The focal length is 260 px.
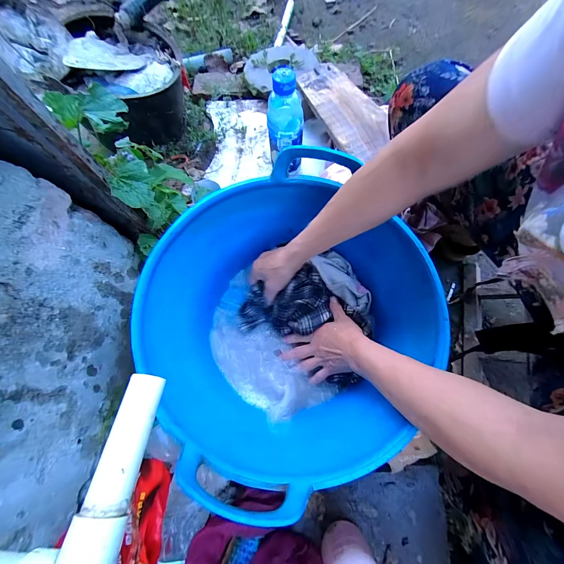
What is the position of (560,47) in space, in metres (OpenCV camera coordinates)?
(0.155, -0.131, 0.145)

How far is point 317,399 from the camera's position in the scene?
443mm

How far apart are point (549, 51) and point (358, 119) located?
0.49 m

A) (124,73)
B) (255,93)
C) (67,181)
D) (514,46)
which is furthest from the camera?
(255,93)

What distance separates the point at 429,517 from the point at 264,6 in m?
1.52

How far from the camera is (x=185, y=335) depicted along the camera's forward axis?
431 millimetres

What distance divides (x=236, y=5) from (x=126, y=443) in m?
1.37

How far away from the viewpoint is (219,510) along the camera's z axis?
227 mm

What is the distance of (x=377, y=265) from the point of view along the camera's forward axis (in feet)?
1.43

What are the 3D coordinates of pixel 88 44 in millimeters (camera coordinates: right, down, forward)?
(-417, -511, 559)

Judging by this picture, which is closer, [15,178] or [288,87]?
[15,178]

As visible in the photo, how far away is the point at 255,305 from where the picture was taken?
460 millimetres

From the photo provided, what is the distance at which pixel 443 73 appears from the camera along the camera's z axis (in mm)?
341

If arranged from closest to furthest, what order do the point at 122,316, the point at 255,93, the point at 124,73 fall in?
1. the point at 122,316
2. the point at 124,73
3. the point at 255,93

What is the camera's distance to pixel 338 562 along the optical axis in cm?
32.6

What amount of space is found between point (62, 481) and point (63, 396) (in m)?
0.11

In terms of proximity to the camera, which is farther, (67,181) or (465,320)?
(465,320)

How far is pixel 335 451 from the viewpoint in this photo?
12.34 inches

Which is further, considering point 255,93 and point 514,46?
point 255,93

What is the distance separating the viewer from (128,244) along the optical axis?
1.478 ft

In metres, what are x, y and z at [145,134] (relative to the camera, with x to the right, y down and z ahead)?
(-0.315, -0.341, 0.600)

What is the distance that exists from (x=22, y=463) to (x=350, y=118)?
77.1 cm

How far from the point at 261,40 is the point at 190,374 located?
1.08 m
